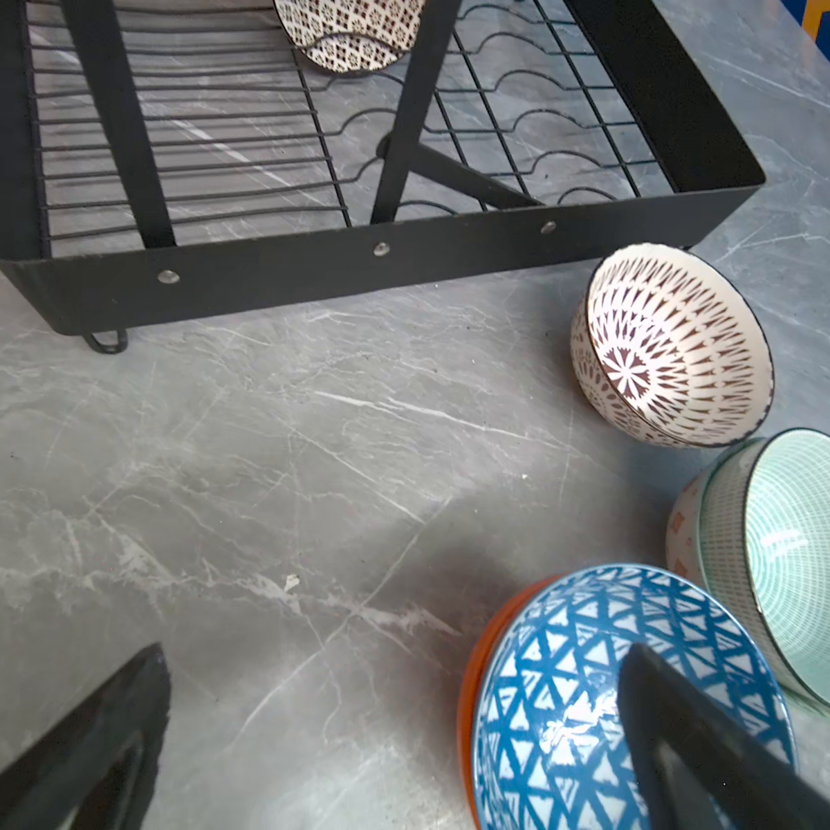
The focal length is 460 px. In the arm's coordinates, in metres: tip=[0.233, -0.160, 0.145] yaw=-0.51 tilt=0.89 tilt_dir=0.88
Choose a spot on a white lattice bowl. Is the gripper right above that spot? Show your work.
White lattice bowl: pixel (677, 344)
Spot straight below the gripper: (326, 644)
Error right in the picture ~ 0.210 m
Error up in the picture ~ 0.157 m
Picture right, in the arm's axes = (cos(yaw), sin(yaw)) = (cos(-0.51), sin(-0.51)) = (0.873, -0.488)
Picture up, in the arm's axes = (-sin(yaw), cos(yaw)) = (0.488, 0.873)
Move = error right * picture right + error up * picture up = 0.210 * (0.873, -0.488) + 0.157 * (0.488, 0.873) = (0.260, 0.035) m
Goal = tip + move = (0.233, -0.160) + (0.260, 0.035) = (0.493, -0.125) m
Distance to move = sqrt(0.260**2 + 0.035**2) = 0.262 m
Lined up (within 0.02 m)? 0.262 >= 0.02, so no
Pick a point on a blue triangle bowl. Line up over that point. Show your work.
Blue triangle bowl: pixel (561, 684)
Spot straight below the gripper: (326, 644)
Error right in the picture ~ 0.101 m
Error up in the picture ~ -0.015 m
Picture right, in the arm's axes = (cos(yaw), sin(yaw)) = (cos(-0.51), sin(-0.51)) = (0.873, -0.488)
Picture up, in the arm's axes = (-sin(yaw), cos(yaw)) = (0.488, 0.873)
Move = error right * picture right + error up * picture up = 0.101 * (0.873, -0.488) + (-0.015) * (0.488, 0.873) = (0.081, -0.062) m
Goal = tip + move = (0.233, -0.160) + (0.081, -0.062) = (0.314, -0.222) m
Distance to move = sqrt(0.081**2 + (-0.062)**2) = 0.102 m
Already lined up (within 0.02 m)? 0.102 >= 0.02, so no
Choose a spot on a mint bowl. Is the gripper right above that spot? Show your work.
Mint bowl: pixel (819, 559)
Spot straight below the gripper: (326, 644)
Error right in the picture ~ 0.258 m
Error up in the picture ~ 0.036 m
Picture right, in the arm's axes = (cos(yaw), sin(yaw)) = (cos(-0.51), sin(-0.51)) = (0.873, -0.488)
Picture up, in the arm's axes = (-sin(yaw), cos(yaw)) = (0.488, 0.873)
Move = error right * picture right + error up * picture up = 0.258 * (0.873, -0.488) + 0.036 * (0.488, 0.873) = (0.243, -0.094) m
Goal = tip + move = (0.233, -0.160) + (0.243, -0.094) = (0.476, -0.254) m
Distance to move = sqrt(0.243**2 + (-0.094)**2) = 0.261 m
Lined up (within 0.02 m)? 0.261 >= 0.02, so no
